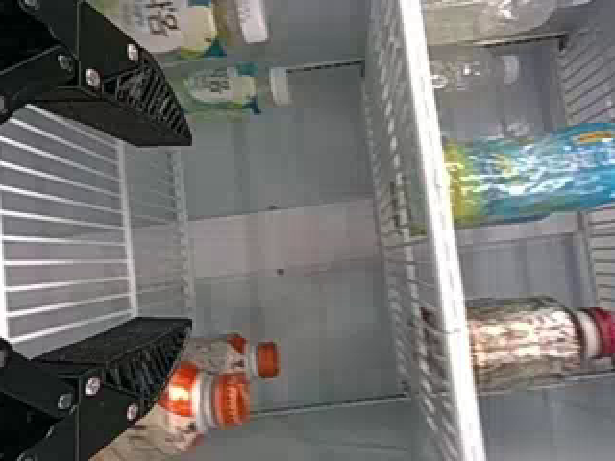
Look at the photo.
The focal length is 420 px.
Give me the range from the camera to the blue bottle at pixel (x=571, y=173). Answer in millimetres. Seen from the camera, the blue bottle at pixel (x=571, y=173) lies at a depth of 284 mm.
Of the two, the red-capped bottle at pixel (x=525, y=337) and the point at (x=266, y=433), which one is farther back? For the red-capped bottle at pixel (x=525, y=337) versus the point at (x=266, y=433), the deeper object is the point at (x=266, y=433).
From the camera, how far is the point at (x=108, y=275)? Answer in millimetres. Seen from the camera, the point at (x=108, y=275) lies at a depth of 432 mm.
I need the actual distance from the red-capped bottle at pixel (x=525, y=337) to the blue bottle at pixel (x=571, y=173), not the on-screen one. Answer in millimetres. The red-capped bottle at pixel (x=525, y=337) and the blue bottle at pixel (x=571, y=173) sit about 120 mm from each other.
